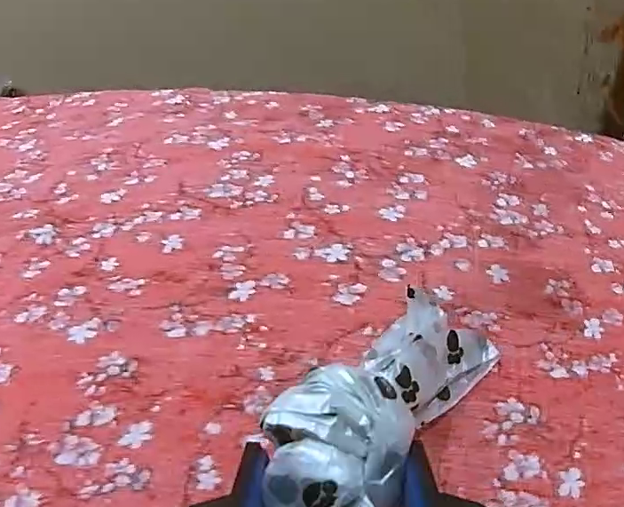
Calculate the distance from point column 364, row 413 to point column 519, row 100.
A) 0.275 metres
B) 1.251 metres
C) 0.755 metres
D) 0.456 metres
C)
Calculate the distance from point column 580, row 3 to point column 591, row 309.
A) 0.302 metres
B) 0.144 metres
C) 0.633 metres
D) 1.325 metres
C)
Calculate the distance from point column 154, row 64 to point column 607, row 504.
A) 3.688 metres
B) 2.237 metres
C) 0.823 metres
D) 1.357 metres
C)
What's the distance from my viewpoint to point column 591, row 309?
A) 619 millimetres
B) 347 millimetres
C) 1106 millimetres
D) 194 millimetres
D)
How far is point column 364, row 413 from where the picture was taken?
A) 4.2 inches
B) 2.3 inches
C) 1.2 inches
A)
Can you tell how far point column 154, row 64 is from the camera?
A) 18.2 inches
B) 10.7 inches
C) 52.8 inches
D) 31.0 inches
D)
